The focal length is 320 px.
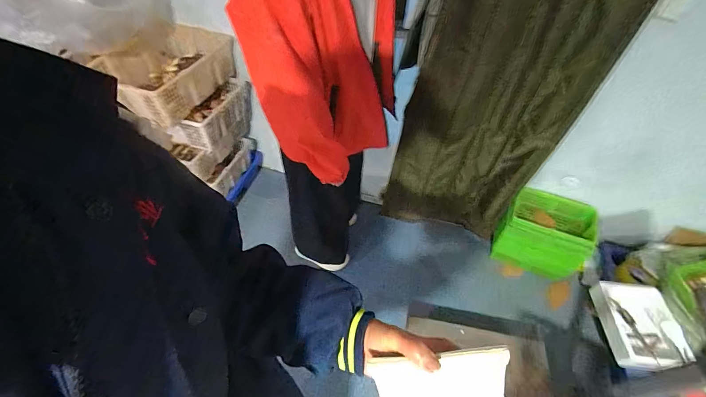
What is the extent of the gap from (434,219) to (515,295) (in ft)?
1.69

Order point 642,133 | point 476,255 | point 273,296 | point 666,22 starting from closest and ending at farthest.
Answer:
point 273,296 < point 666,22 < point 642,133 < point 476,255

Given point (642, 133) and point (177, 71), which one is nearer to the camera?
point (642, 133)

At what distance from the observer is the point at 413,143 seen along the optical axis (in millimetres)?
1469

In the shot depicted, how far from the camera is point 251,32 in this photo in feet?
2.20

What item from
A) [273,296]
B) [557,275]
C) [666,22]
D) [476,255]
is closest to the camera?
[273,296]

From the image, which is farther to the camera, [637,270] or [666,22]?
[637,270]

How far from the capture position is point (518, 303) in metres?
1.48

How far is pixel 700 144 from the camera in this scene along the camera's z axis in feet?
3.60

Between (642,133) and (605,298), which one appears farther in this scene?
(605,298)

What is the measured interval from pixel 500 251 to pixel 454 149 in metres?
0.53

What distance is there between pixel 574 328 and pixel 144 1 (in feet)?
6.74

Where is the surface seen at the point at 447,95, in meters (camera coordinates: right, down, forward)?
(0.356, -0.387, 1.218)

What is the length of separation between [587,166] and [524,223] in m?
0.33

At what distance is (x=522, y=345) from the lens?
1.18 meters

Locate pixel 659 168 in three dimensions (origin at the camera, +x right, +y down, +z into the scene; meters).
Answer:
(1.139, -0.111, 1.199)

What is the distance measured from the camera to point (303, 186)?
185.7 centimetres

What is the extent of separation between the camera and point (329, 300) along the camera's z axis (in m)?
0.37

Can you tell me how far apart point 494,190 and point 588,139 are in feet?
1.28

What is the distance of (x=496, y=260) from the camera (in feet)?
5.25

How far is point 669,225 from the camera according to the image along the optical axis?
4.367 ft

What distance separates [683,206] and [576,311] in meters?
0.57

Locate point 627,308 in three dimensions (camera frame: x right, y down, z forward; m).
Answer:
(1.077, 0.433, 1.268)
